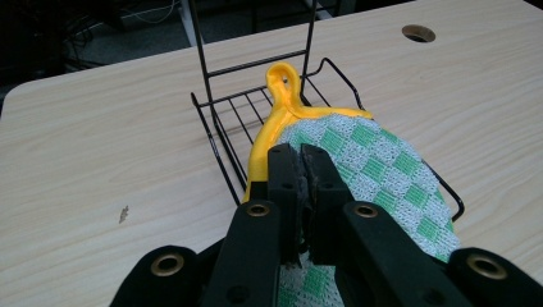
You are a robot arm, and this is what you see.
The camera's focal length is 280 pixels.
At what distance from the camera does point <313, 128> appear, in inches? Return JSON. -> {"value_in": 5.6}
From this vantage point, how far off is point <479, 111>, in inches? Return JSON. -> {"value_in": 12.7}
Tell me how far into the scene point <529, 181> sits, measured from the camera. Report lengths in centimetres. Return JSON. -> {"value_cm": 26.9}
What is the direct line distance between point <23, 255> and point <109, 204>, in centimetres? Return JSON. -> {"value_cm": 6.8}
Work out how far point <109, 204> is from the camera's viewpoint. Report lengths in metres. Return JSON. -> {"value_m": 0.244}
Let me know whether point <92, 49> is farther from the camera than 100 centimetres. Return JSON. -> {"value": true}
